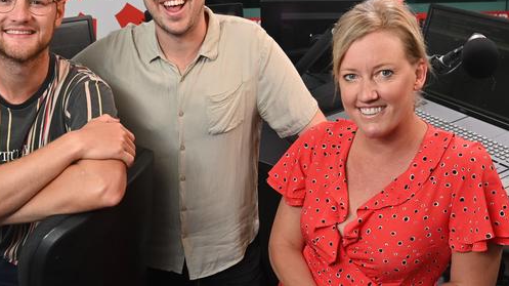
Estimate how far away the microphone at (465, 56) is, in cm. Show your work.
Edges: (429, 57), (499, 57)
True span across the line of sight: about 21.3 cm
Span in pixels = 499 - 429 = 70 px
Focal length: about 560 px
Depth = focal length * true span / span in pixels = 560 * 21.3 / 70 = 170.4 cm
